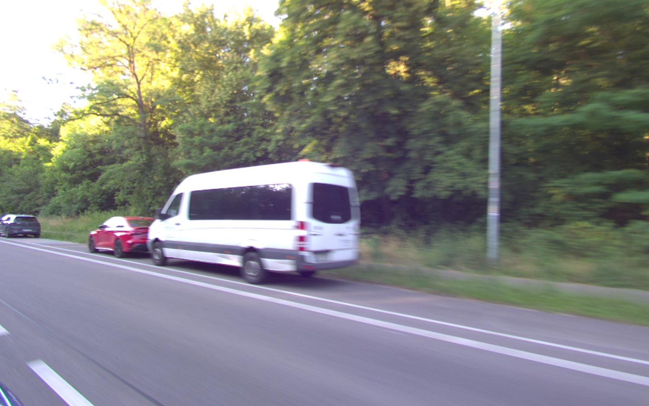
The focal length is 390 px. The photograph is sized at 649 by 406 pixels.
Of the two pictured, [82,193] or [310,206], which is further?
[82,193]

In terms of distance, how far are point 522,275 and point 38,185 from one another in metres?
54.9

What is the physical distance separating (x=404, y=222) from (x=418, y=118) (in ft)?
11.9

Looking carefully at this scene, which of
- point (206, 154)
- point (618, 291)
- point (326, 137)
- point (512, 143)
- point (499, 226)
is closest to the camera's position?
point (618, 291)

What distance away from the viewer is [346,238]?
8.54 m

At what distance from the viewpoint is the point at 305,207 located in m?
7.69

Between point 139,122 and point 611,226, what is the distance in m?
26.5

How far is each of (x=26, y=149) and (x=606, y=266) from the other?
71572 millimetres

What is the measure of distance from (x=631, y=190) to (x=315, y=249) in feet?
34.7

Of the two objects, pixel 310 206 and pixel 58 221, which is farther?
pixel 58 221

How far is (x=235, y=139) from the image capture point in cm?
2389

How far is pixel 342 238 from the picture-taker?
8400mm

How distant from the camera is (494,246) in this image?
468 inches

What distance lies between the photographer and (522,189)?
1354 centimetres

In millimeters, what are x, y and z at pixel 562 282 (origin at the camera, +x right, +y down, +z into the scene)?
(5815, 1872, 9709)

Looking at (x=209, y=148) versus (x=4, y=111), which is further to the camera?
(x=4, y=111)

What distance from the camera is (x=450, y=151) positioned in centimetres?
1450

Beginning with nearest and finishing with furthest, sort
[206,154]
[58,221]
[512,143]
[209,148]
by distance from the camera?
[512,143]
[209,148]
[206,154]
[58,221]

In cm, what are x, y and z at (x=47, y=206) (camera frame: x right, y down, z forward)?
(-3190, 40, 4414)

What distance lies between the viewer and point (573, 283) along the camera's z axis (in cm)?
959

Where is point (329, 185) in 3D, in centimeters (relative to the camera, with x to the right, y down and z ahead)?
(10, -36, 823)

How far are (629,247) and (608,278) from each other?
5.63ft

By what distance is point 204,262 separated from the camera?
9.68m
